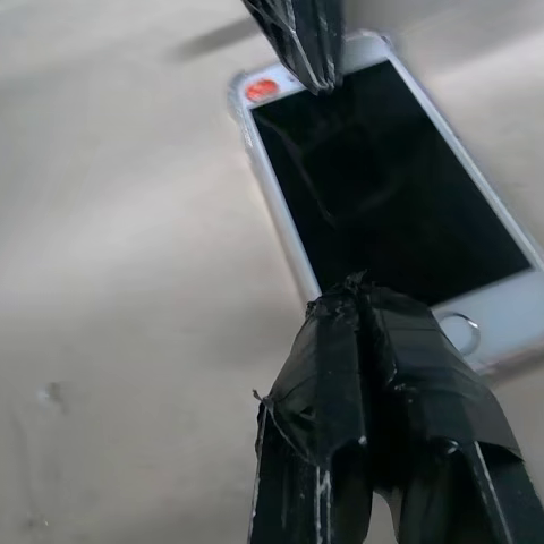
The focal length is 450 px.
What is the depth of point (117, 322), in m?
0.116
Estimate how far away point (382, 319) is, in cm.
7.5
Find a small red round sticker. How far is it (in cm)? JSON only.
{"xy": [261, 90], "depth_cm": 14.3}
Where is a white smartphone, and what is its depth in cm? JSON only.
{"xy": [449, 240], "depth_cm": 10.6}
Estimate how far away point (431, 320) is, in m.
0.080
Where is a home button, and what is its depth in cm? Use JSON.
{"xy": [459, 329], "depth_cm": 9.6}
